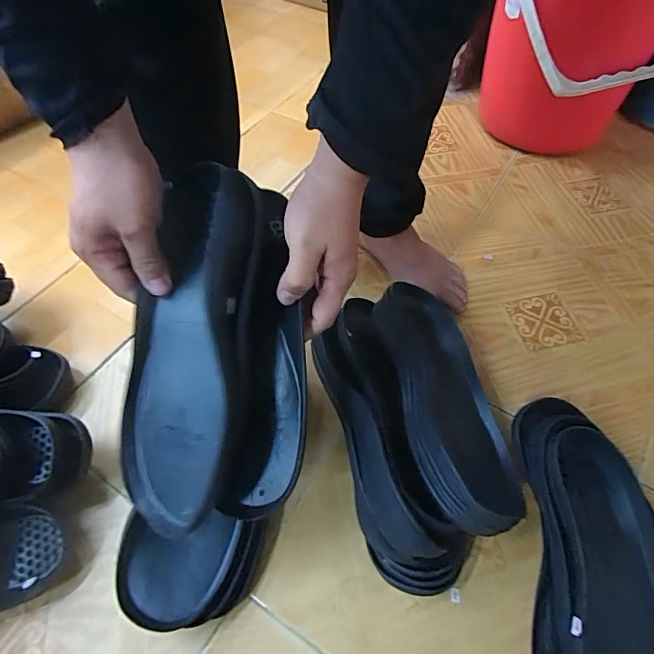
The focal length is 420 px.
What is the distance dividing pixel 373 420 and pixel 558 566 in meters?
0.19

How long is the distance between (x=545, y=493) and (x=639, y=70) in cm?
64.3

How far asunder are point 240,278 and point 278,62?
0.84m

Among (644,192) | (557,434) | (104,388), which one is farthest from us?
(644,192)

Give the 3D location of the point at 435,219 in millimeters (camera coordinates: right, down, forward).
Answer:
(176, -173, 670)

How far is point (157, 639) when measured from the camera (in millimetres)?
388

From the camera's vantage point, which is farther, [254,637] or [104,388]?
[104,388]

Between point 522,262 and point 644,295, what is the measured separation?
168mm

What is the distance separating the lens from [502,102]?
0.76m

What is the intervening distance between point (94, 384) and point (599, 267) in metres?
0.71

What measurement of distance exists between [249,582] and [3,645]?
0.22m

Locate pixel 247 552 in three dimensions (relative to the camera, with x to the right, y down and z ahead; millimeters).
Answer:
(-73, 211, 407)

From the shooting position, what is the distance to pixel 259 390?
1.095 feet

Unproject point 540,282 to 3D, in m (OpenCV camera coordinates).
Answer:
(0.310, -0.066, 0.601)

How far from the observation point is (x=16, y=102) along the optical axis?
73.6 cm

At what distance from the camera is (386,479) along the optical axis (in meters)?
0.34

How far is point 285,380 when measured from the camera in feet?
1.15

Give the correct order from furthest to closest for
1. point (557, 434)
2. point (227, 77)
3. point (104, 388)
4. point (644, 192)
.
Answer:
point (644, 192) → point (104, 388) → point (227, 77) → point (557, 434)

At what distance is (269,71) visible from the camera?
0.95 meters

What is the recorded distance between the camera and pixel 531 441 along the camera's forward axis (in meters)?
0.39

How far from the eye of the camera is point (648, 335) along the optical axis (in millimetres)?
541

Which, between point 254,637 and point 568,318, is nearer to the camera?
point 254,637

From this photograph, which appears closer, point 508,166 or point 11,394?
point 11,394
